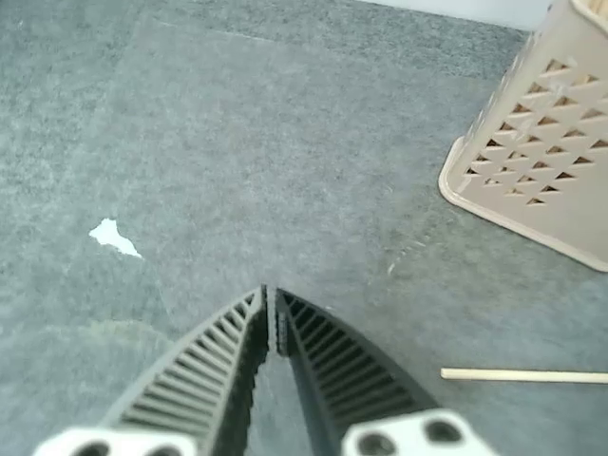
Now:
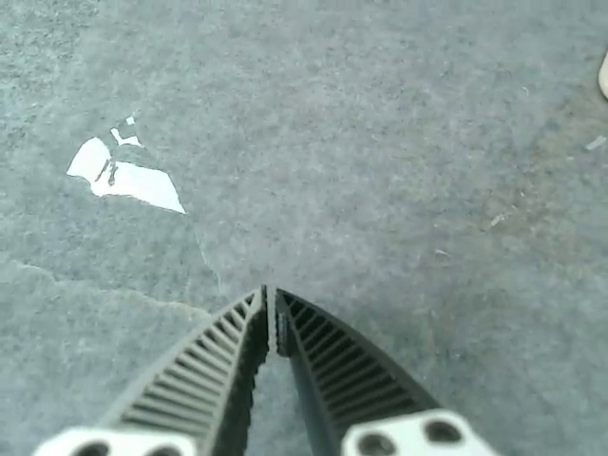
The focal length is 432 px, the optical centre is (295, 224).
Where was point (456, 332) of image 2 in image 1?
hidden
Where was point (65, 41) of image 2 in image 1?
[56, 153]
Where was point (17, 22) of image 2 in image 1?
[16, 137]
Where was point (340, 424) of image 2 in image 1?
on the gripper
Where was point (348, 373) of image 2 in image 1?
on the gripper
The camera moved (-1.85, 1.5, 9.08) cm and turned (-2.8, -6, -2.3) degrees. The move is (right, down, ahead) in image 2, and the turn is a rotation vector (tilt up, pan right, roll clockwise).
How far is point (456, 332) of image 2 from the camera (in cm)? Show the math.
Match in image 1: hidden, so can't triangulate
Depth ~ 15.5 cm
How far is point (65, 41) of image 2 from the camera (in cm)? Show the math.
Match in image 1: (56, 153)
Lens distortion: small
Without the rotation = (56, 153) rotated by (2.8, 6, 2.3) degrees = (113, 127)
Shift in y = 127 - 41 = 86 px
Pixels from centre = 127 - 224 = -97 px
Depth = (focal length * move down - pixels from centre * move ahead) / shift = (432 * 1.5 - (-97) * 9.08) / 86 = (648 - (-880.76)) / 86 = 1528.76 / 86 = 17.8 cm
